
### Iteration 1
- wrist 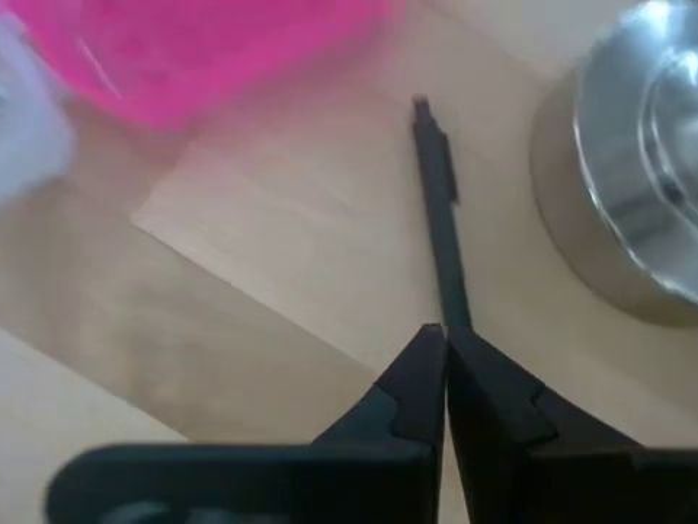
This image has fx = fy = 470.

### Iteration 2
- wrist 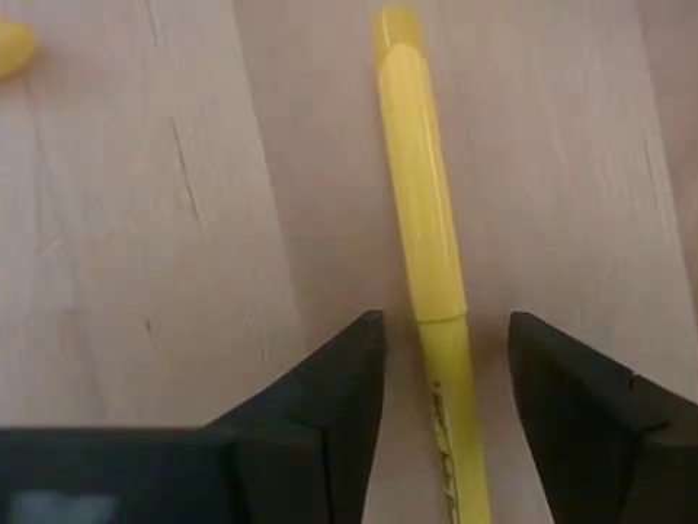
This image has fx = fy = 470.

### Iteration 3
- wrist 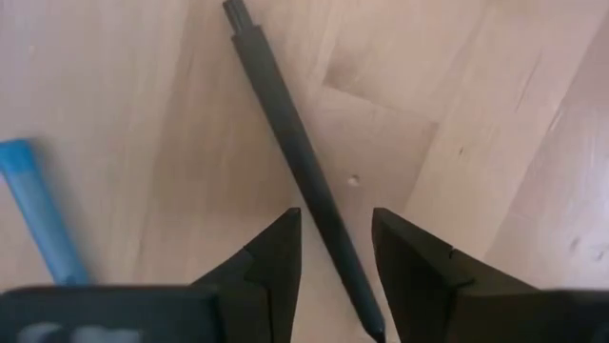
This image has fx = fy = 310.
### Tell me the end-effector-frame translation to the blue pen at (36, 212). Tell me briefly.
Travel 3.8 in left, 0.4 in up and 0.4 in back.

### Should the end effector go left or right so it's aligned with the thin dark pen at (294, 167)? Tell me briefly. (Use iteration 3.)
That's left.

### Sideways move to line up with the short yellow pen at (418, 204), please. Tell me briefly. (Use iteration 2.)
It comes to 0.3 in left.

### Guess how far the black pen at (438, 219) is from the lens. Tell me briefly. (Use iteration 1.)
About 6.9 in from the camera.

